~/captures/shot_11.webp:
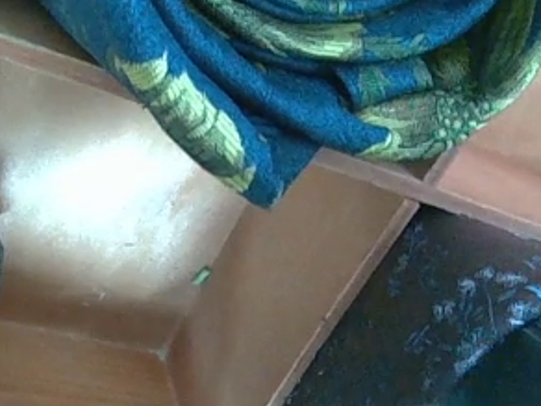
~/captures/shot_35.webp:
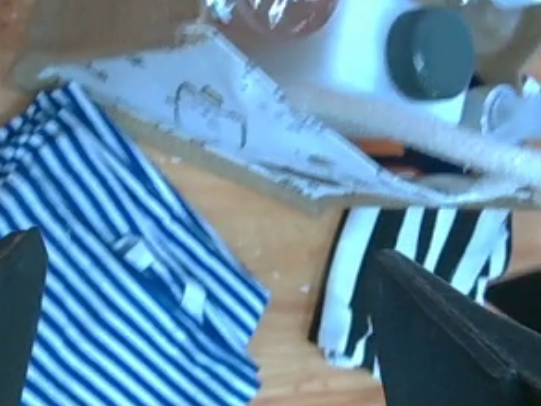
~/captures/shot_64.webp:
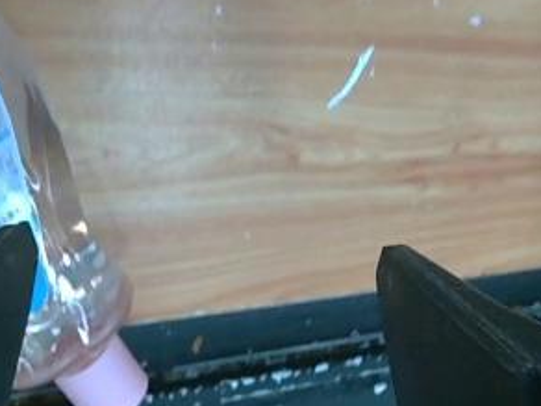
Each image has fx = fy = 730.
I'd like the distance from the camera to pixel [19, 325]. 13.9 centimetres
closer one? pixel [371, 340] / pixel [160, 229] Pixel [160, 229]
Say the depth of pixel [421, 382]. 12.3 centimetres
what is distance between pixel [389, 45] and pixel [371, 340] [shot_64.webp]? 15.9 centimetres
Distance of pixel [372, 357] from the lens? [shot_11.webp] 13.3 centimetres
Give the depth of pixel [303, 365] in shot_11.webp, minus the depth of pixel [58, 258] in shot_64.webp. -9.7 centimetres
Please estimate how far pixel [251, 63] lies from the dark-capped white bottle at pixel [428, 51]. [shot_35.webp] 6.9 centimetres
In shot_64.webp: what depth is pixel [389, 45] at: 33.7 centimetres
